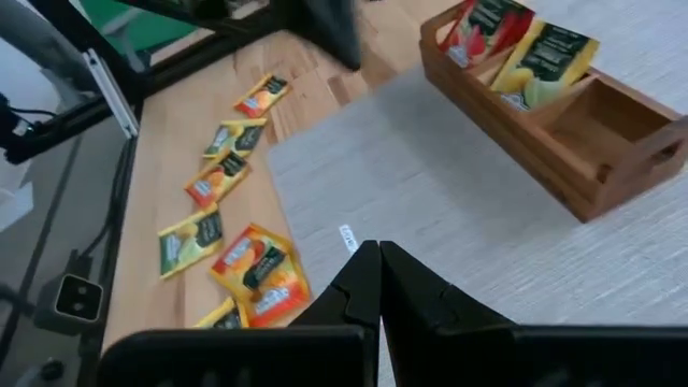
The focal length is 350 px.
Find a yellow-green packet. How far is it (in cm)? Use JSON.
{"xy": [189, 240], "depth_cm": 38.3}
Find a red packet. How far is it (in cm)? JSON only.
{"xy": [492, 20], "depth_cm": 32.8}
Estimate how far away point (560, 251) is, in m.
0.253
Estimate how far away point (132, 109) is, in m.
0.628
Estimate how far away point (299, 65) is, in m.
0.531
